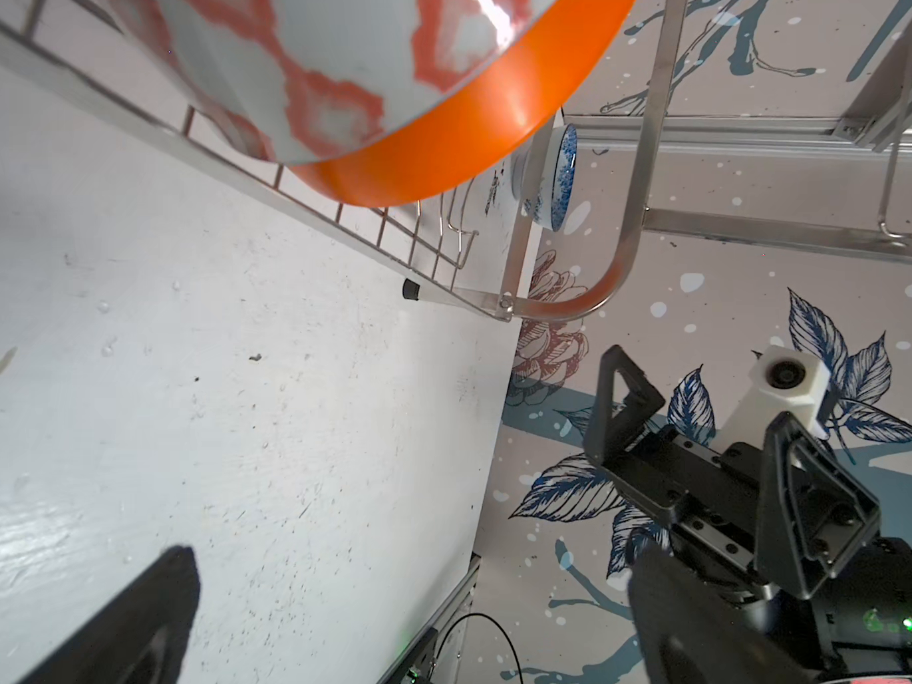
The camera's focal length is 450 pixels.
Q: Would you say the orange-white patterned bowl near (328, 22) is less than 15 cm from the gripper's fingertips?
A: yes
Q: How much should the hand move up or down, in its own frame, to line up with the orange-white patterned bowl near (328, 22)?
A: up 9.2 cm
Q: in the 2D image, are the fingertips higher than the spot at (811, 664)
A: yes
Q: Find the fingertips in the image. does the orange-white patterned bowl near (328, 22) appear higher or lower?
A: higher
